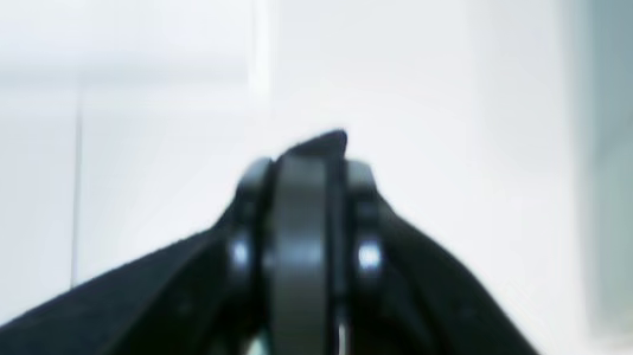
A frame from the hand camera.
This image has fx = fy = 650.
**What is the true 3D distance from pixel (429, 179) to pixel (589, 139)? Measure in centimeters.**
about 10 cm

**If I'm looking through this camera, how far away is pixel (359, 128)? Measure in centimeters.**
about 41 cm

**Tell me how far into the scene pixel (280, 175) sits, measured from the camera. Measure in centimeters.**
about 10 cm

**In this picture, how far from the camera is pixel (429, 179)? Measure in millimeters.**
about 406 mm

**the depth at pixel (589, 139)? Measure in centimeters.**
about 40 cm

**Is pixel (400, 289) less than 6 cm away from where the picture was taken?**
no

